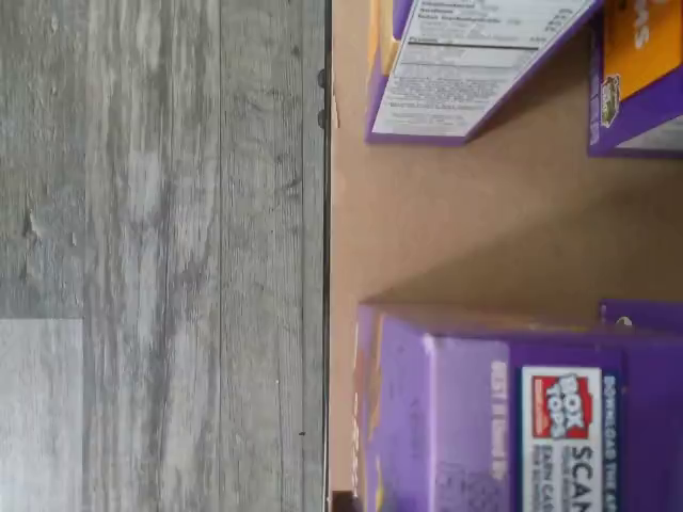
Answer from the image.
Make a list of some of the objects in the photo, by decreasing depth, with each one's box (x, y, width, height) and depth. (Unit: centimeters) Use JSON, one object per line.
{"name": "purple cardboard box", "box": [588, 0, 95, 158], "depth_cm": 25.8}
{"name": "purple cardboard box", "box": [600, 300, 83, 35], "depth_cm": 24.7}
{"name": "purple cardboard box", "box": [366, 0, 236, 145], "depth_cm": 19.7}
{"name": "purple cardboard box", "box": [352, 306, 331, 206], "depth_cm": 10.3}

